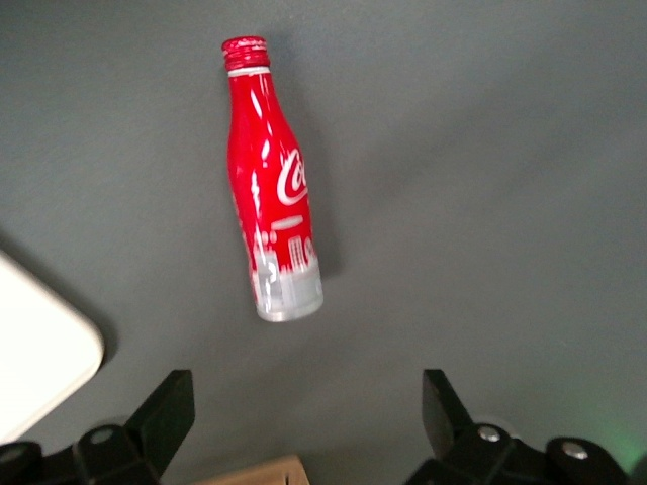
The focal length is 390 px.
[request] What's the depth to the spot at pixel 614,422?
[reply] 0.415 m
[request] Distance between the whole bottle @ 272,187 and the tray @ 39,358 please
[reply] 0.243 m
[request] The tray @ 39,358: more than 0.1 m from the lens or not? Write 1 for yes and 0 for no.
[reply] 1
